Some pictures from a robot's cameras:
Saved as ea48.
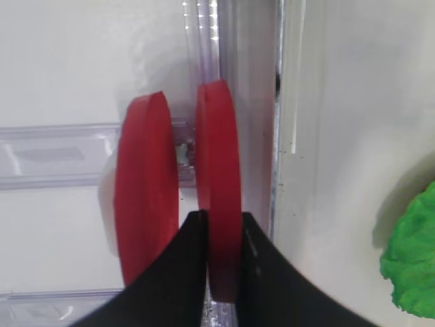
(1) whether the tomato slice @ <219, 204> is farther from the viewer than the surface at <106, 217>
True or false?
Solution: false
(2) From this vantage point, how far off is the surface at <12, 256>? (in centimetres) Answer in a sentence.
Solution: The image puts the surface at <12, 256> at a depth of 20.1 cm.
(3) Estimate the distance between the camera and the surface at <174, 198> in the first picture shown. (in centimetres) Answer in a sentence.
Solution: The range from the camera to the surface at <174, 198> in the first picture shown is 15.2 cm.
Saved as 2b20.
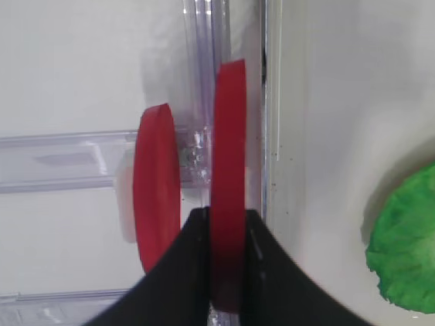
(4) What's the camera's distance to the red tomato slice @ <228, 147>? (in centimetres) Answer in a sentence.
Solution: By my estimate, the red tomato slice @ <228, 147> is 9.4 cm from the camera.
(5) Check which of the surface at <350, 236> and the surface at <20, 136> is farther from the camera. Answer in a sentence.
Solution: Of the surface at <350, 236> and the surface at <20, 136>, the one farther from the camera is the surface at <350, 236>.
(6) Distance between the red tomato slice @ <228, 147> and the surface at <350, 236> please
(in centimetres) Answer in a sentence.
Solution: In the real scene, the red tomato slice @ <228, 147> and the surface at <350, 236> are separated by 18.0 cm, point to point.
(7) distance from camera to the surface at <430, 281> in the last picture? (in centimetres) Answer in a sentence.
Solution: The image puts the surface at <430, 281> in the last picture at a depth of 23.7 cm.
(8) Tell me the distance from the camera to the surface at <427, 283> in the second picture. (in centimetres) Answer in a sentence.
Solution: Seen from the camera, the surface at <427, 283> in the second picture lies at a depth of 23.8 cm.
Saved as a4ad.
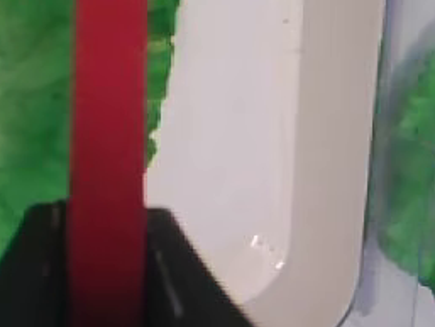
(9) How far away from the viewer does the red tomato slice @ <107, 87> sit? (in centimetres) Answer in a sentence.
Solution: The distance between the camera and the red tomato slice @ <107, 87> comes out to 9.1 cm.
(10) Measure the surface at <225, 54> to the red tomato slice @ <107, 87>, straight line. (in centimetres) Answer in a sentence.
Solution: Measured in 3D, the distance from the surface at <225, 54> to the red tomato slice @ <107, 87> is 15.5 cm.
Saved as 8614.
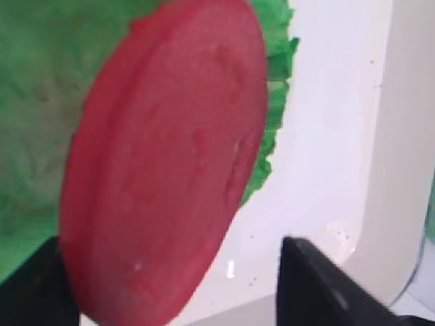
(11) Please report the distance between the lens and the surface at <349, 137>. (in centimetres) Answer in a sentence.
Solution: The estimated depth of the surface at <349, 137> from the camera is 21.6 cm.
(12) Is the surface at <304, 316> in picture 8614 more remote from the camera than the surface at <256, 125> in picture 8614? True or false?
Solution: false
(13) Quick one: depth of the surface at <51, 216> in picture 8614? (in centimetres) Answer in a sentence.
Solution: The surface at <51, 216> in picture 8614 is at a depth of 14.9 cm.
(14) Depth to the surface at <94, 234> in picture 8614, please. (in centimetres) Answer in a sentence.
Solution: The z-distance from the camera to the surface at <94, 234> in picture 8614 is 9.6 cm.
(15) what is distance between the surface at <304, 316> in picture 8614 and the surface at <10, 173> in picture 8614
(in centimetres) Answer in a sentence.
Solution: The actual distance between the surface at <304, 316> in picture 8614 and the surface at <10, 173> in picture 8614 is close to 8.1 cm.
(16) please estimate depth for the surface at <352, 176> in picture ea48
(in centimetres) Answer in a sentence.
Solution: The scene depth at the surface at <352, 176> in picture ea48 is 18.0 cm.
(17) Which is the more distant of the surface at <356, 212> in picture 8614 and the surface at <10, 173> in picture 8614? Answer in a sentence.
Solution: For the surface at <356, 212> in picture 8614 versus the surface at <10, 173> in picture 8614, the deeper object is the surface at <356, 212> in picture 8614.
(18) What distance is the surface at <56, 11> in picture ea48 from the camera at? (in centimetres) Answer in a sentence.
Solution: The surface at <56, 11> in picture ea48 has a depth from the camera of 14.2 cm.
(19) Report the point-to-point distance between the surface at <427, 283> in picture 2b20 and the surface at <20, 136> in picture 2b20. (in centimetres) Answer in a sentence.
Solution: The surface at <427, 283> in picture 2b20 and the surface at <20, 136> in picture 2b20 are 25.5 cm apart.
